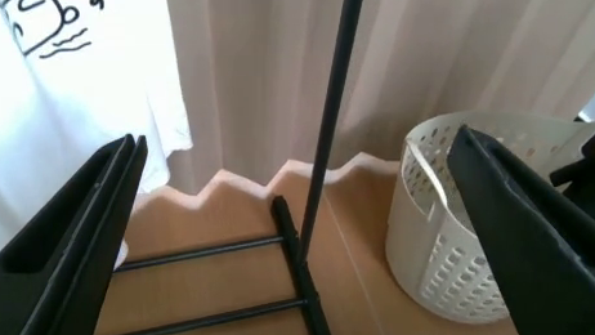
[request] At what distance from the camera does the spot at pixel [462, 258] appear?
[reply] It's 0.738 m away.
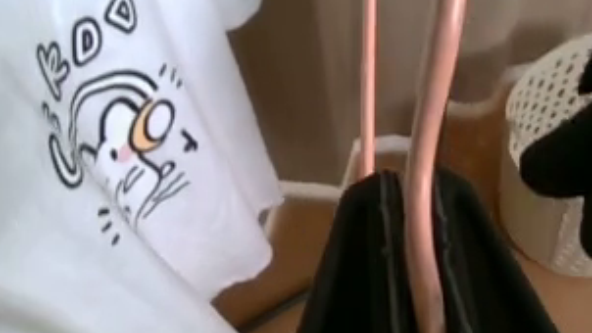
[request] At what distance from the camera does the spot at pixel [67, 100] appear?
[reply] It's 0.490 m away.
